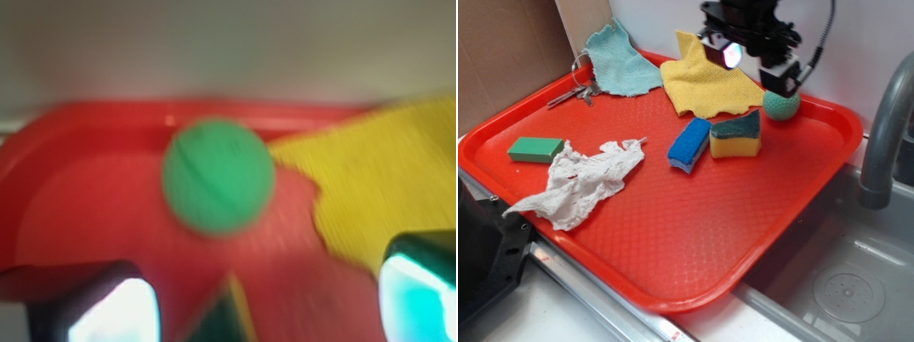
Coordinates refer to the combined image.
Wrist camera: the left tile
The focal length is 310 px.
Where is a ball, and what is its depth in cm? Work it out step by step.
Location: (218, 177)
Endpoints: (218, 119), (218, 234)
Size in the image = 234 − 119 = 115 px
Real size ≈ 3.9 cm
Distance from the camera = focal length × real size ÷ size in the image = 310 × 3.9 ÷ 115 = 10.5 cm
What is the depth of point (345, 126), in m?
0.128
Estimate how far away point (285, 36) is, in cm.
9.3
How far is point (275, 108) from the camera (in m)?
0.129
